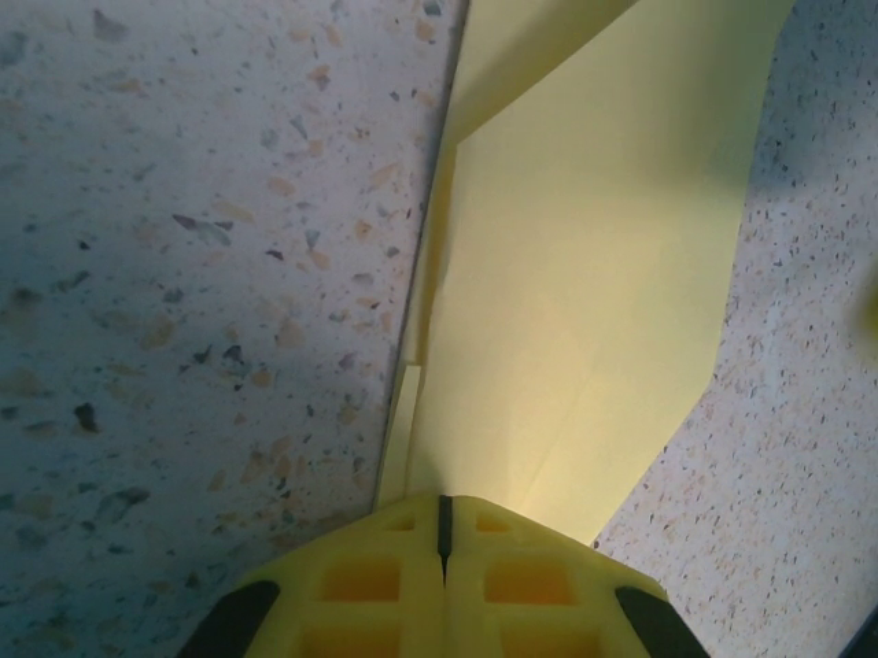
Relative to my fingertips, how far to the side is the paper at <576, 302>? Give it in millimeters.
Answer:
Right: 25 millimeters
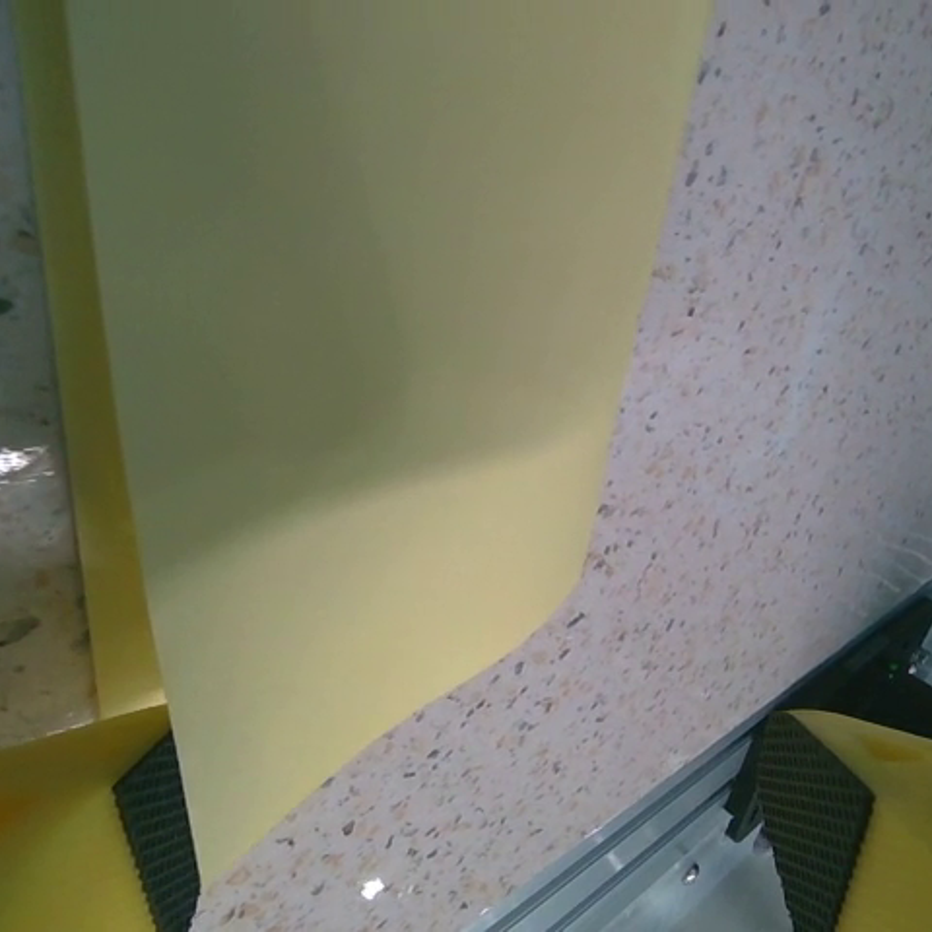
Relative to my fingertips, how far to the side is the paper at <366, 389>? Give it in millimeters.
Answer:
Left: 18 millimeters
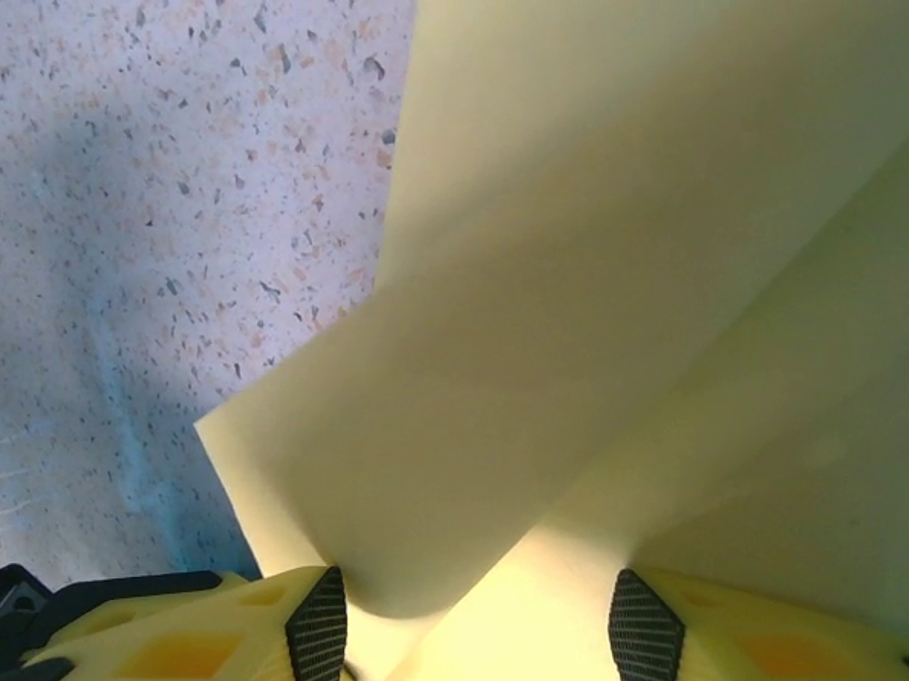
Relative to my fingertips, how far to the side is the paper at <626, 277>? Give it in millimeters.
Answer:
Right: 18 millimeters
